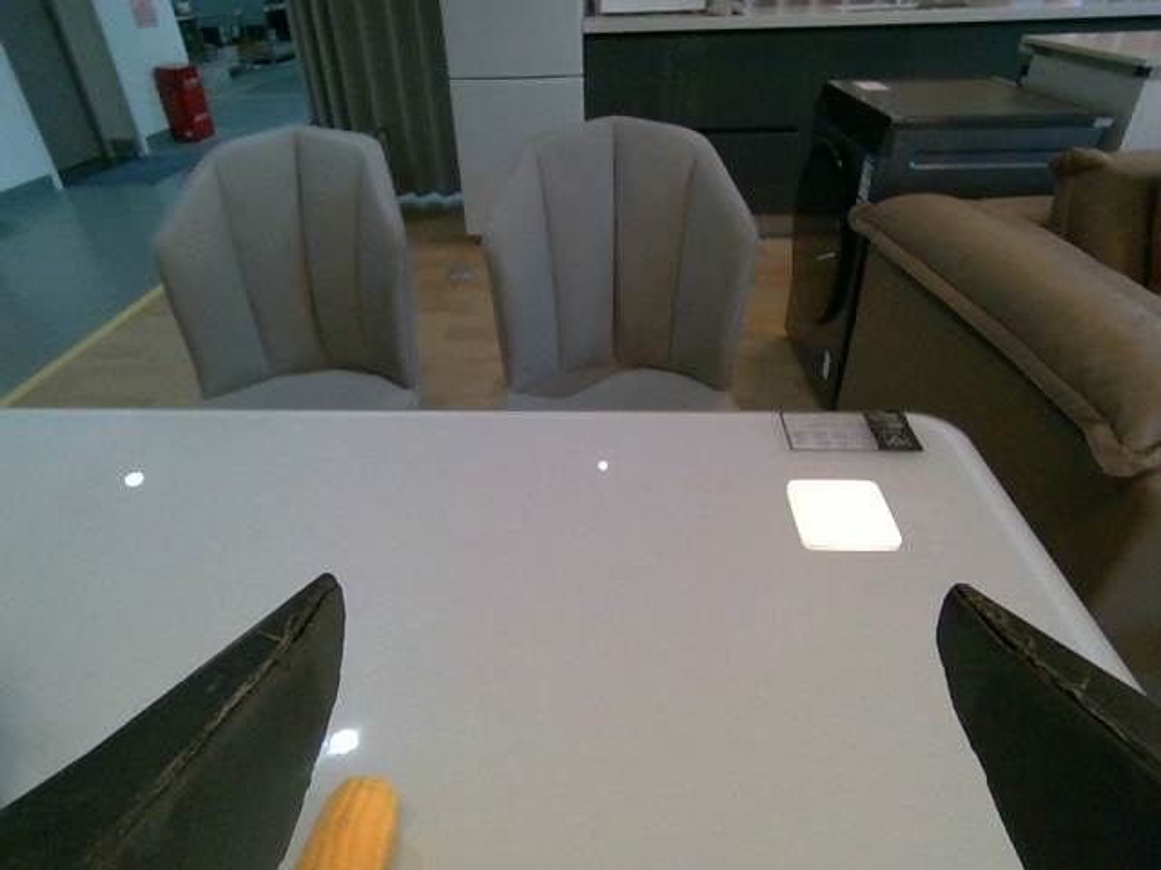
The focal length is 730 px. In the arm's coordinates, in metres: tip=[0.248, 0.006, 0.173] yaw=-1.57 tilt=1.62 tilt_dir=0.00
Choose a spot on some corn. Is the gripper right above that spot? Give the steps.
Corn: at (349, 825)
Going straight down, the gripper lands: below the image
Gap right in the image ≈ -0.140 m
Gap up in the image ≈ 0.166 m
Image right, in the arm's axes = (cos(yaw), sin(yaw)) = (cos(-1.57), sin(-1.57)) = (0.001, -1.000)
Image up, in the arm's axes = (-sin(yaw), cos(yaw)) = (1.000, 0.001)
Move = gap right × image right + gap up × image up = -0.140 × (0.001, -1.000) + 0.166 × (1.000, 0.001) = (0.166, 0.140) m
Goal = tip + move = (0.248, 0.006) + (0.166, 0.140) = (0.414, 0.146) m
Length of the move = √(0.166² + 0.140²) = 0.217 m
Lined up (within 0.02 m)? 0.217 ≥ 0.02, so no
